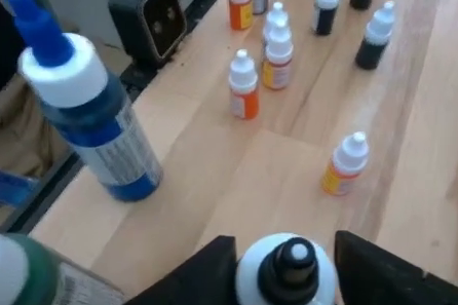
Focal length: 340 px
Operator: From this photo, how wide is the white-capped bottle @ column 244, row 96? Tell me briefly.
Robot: Approximately 17 mm.
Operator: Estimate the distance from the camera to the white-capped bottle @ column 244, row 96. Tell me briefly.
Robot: Looks like 215 mm.
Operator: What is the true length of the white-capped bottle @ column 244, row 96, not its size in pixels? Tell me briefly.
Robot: 46 mm end to end.
